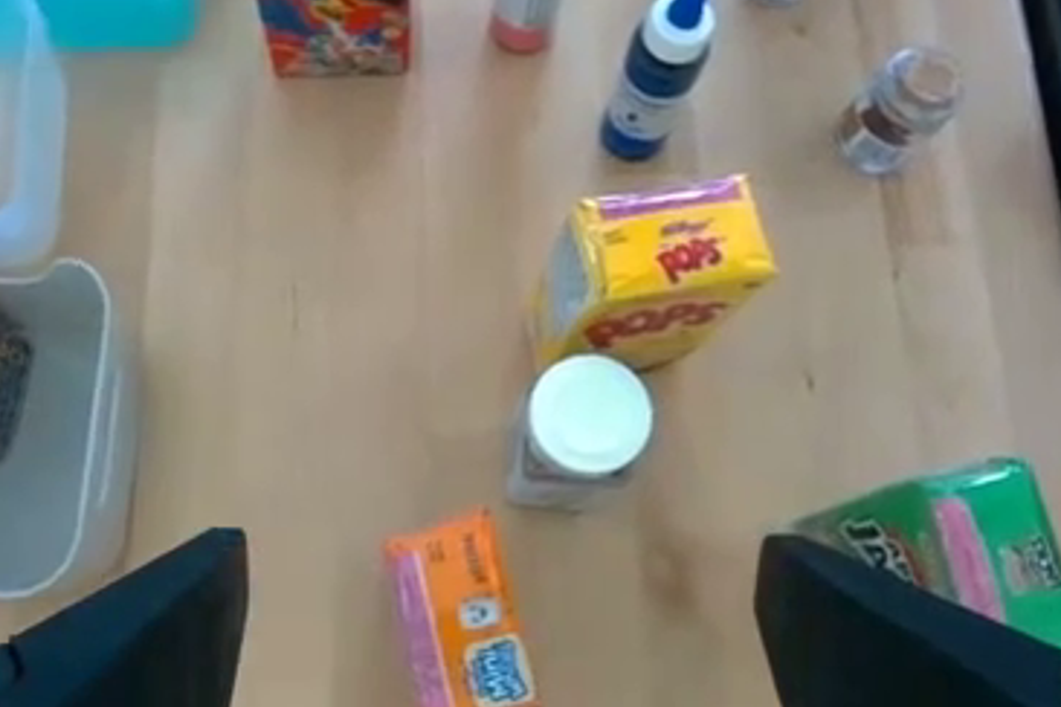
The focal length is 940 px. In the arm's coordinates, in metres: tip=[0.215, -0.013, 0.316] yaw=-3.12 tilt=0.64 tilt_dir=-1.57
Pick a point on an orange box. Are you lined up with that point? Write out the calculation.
Orange box: at (465, 624)
Spot straight below the gripper: (438, 650)
Error right in the image ≈ 0.009 m
Error up in the image ≈ 0.009 m
Image right, in the arm's axes = (cos(yaw), sin(yaw)) = (cos(-3.12), sin(-3.12)) = (-1.000, -0.022)
Image up, in the arm's axes = (-sin(yaw), cos(yaw)) = (0.022, -1.000)
Move = error right * image right + error up * image up = 0.009 * (-1.000, -0.022) + 0.009 * (0.022, -1.000) = (-0.009, -0.009) m
Goal = tip + move = (0.215, -0.013) + (-0.009, -0.009) = (0.206, -0.022) m
Length of the move = sqrt((-0.009)^2 + (-0.009)^2) = 0.013 m
Lined up (within 0.02 m)? 0.013 < 0.02, so yes
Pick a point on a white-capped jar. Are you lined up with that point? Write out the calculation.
White-capped jar: at (587, 430)
Spot straight below the gripper: (438, 650)
Error right in the image ≈ 0.056 m
Error up in the image ≈ 0.079 m
Image right, in the arm's axes = (cos(yaw), sin(yaw)) = (cos(-3.12), sin(-3.12)) = (-1.000, -0.022)
Image up, in the arm's axes = (-sin(yaw), cos(yaw)) = (0.022, -1.000)
Move = error right * image right + error up * image up = 0.056 * (-1.000, -0.022) + 0.079 * (0.022, -1.000) = (-0.054, -0.080) m
Goal = tip + move = (0.215, -0.013) + (-0.054, -0.080) = (0.161, -0.093) m
Length of the move = sqrt((-0.054)^2 + (-0.080)^2) = 0.097 m
Lined up (within 0.02 m)? 0.097 >= 0.02, so no
